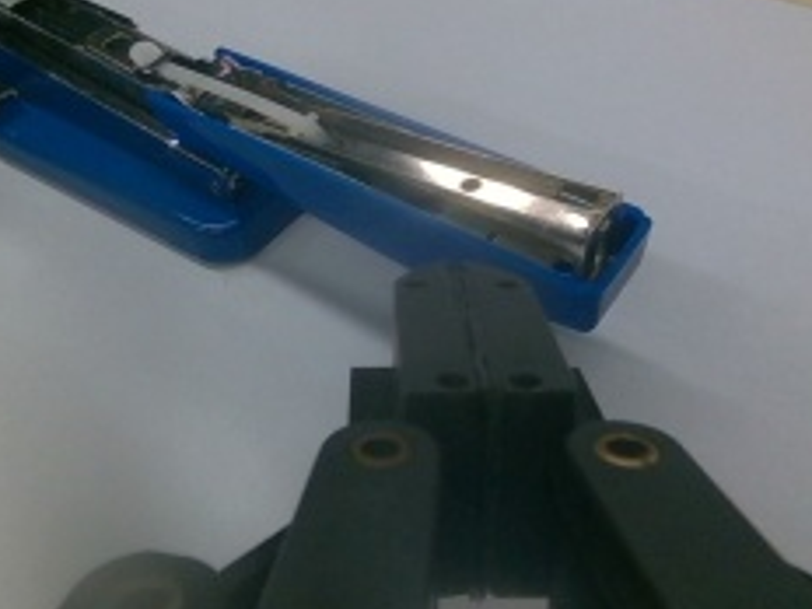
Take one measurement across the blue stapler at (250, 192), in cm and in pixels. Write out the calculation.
Physical size ≈ 4.6 cm
Endpoints: (223, 261), (295, 79)
Size in the image = √((295 − 223)² + (261 − 79)²) = 196 px
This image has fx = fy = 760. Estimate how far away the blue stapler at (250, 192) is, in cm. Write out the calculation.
Depth = focal length × physical size ÷ size in the image = 760 × 4.6 ÷ 196 = 17.8 cm
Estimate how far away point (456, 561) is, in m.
0.073
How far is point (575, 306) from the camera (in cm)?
13.2
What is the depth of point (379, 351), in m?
0.164
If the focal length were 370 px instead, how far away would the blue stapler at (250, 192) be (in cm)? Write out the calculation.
Depth = focal length × physical size ÷ size in the image = 370 × 4.6 ÷ 196 = 8.7 cm
